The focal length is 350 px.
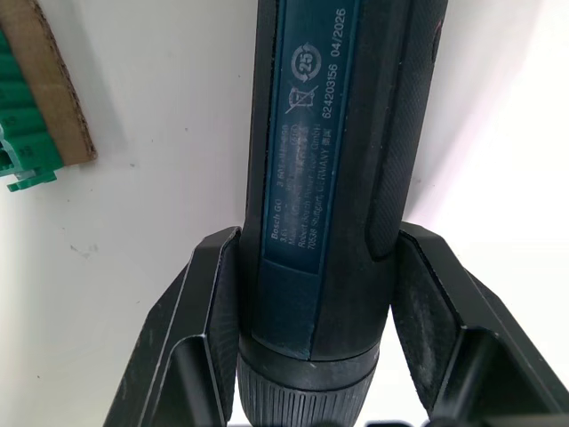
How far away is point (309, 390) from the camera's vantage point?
82 mm

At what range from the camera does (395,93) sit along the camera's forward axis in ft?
0.213

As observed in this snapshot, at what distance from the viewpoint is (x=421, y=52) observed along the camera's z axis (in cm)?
6.5

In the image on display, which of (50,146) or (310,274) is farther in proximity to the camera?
(50,146)

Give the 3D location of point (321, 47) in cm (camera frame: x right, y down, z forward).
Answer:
(0.7, -2.9, 6.2)

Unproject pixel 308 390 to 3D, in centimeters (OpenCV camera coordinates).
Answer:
(0.6, 4.3, 8.2)

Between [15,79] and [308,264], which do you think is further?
[15,79]

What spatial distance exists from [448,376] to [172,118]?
0.324 feet

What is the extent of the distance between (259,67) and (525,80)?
0.073 metres

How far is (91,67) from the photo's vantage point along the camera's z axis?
0.105 m

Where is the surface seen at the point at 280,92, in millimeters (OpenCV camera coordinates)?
(-1, -23, 66)

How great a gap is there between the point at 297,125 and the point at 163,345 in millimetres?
46

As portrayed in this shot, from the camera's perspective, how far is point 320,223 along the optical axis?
0.070 metres

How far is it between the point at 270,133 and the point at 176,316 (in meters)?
0.039

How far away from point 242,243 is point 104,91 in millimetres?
70

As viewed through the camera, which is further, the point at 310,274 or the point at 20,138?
the point at 20,138

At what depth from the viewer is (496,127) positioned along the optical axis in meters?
0.097

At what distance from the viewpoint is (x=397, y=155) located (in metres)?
0.070

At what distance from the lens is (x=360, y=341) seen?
0.081m

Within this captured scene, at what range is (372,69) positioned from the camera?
0.204 feet
